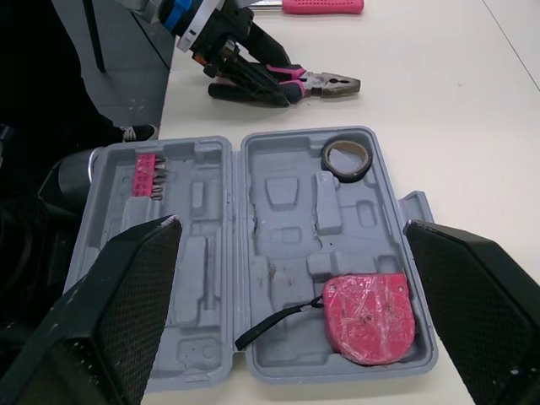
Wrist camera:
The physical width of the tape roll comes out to 4.4 centimeters.
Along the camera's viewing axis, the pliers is 32.8 centimeters out.
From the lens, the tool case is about 25.5 centimeters away.
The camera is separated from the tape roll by 28.7 centimeters.
